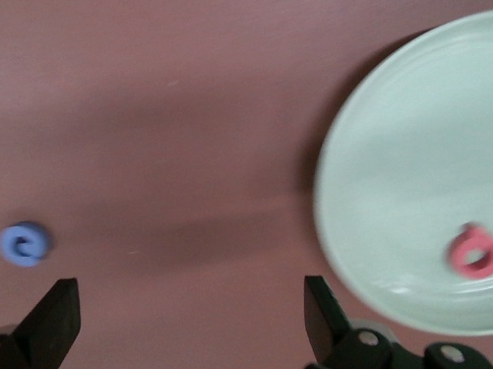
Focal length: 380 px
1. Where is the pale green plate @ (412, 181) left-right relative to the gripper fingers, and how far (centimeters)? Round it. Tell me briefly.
Approximately 14 cm to the right.
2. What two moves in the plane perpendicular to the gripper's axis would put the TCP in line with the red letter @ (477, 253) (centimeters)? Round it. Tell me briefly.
It's 19 cm to the right and 2 cm down.
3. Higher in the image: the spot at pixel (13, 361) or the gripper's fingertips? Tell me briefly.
The gripper's fingertips are higher in the image.
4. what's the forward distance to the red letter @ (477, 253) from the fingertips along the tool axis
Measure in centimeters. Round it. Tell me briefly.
8 cm from the fingertips.
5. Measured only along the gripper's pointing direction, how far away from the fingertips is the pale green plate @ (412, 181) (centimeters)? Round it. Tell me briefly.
The pale green plate @ (412, 181) is 8 cm ahead.
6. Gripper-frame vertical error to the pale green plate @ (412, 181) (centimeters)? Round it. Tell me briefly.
Roughly 3 cm up.
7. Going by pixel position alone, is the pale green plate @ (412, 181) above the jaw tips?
Yes.
